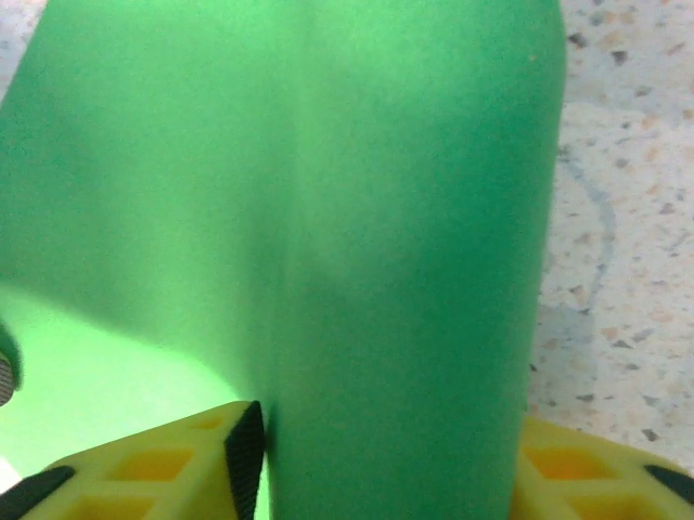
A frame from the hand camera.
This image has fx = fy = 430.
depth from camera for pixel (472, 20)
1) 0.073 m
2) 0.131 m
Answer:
1
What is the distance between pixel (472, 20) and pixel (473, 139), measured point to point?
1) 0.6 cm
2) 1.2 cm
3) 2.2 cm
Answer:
3
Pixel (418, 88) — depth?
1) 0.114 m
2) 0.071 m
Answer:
2
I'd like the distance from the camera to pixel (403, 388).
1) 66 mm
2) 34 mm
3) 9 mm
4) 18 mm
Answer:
1
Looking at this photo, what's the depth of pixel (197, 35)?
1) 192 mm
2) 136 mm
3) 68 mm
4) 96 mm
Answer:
4
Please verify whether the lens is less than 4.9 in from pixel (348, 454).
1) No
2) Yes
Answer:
2
